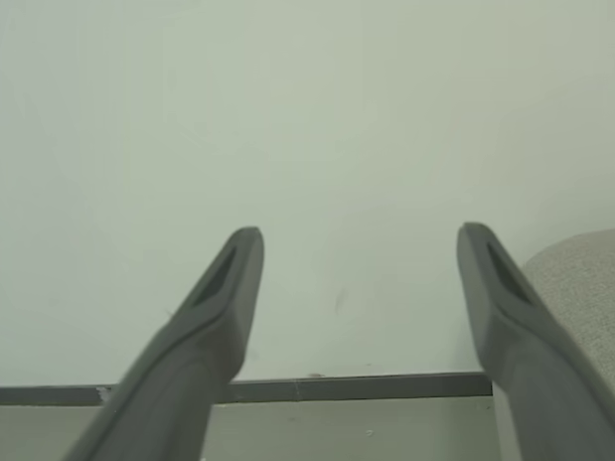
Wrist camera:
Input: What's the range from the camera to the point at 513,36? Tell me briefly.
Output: The estimated depth of the point at 513,36 from the camera is 448 millimeters.
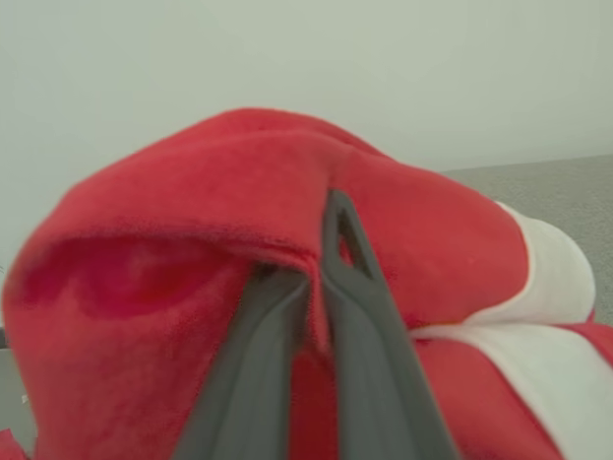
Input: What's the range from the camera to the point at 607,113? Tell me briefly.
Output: The estimated depth of the point at 607,113 from the camera is 588 millimeters.
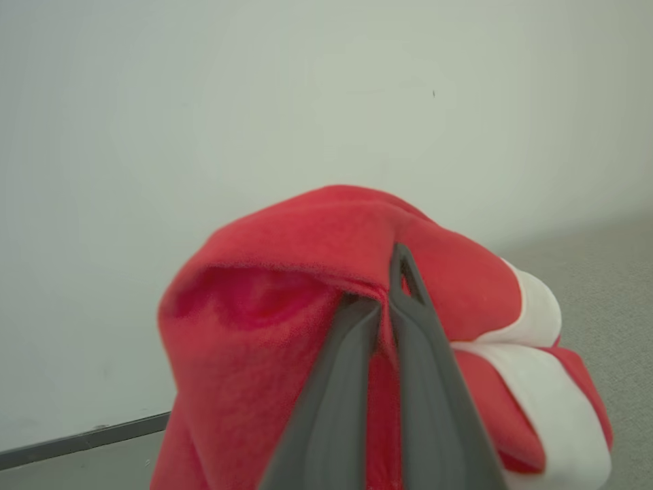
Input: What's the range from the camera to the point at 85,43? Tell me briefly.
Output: The estimated depth of the point at 85,43 from the camera is 370 millimeters.
